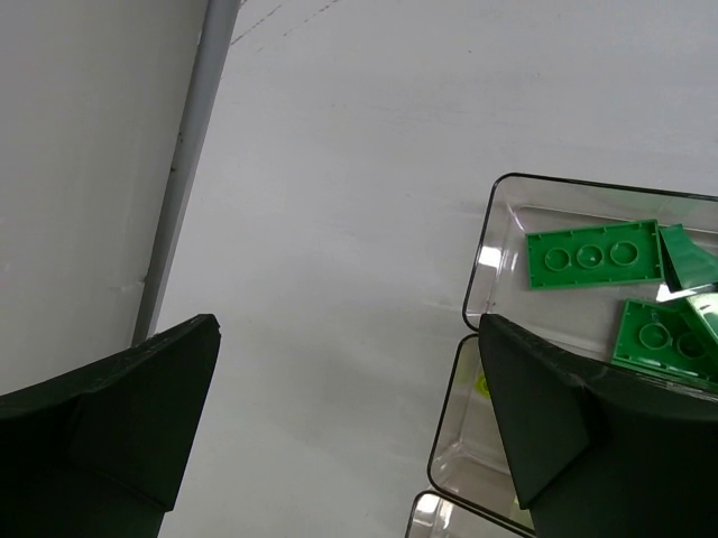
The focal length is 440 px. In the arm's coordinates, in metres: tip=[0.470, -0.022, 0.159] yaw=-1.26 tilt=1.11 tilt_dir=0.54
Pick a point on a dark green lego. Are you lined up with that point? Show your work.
Dark green lego: pixel (611, 254)
Going straight down, the gripper lands at: (447, 335)
Gap right in the image ≈ 0.093 m
Gap up in the image ≈ 0.038 m
Image right, in the arm's axes = (cos(yaw), sin(yaw)) = (cos(-1.26), sin(-1.26)) = (0.306, -0.952)
Image up, in the arm's axes = (-sin(yaw), cos(yaw)) = (0.952, 0.306)
Move = gap right × image right + gap up × image up = 0.093 × (0.306, -0.952) + 0.038 × (0.952, 0.306) = (0.065, -0.077) m
Goal = tip + move = (0.470, -0.022) + (0.065, -0.077) = (0.535, -0.099) m
Length of the move = √(0.065² + (-0.077)²) = 0.101 m
Lined up (within 0.02 m)? 0.101 ≥ 0.02, so no
